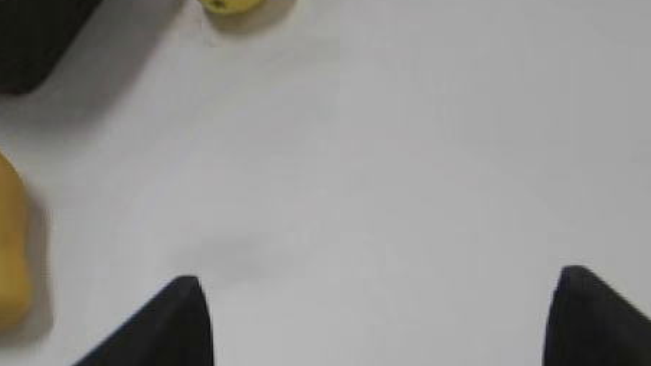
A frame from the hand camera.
**Robot, how far are your fingertips from the basket at (10,22)? Tell me briefly.**
The Euclidean distance from the gripper fingertips to the basket at (10,22) is 348 millimeters.

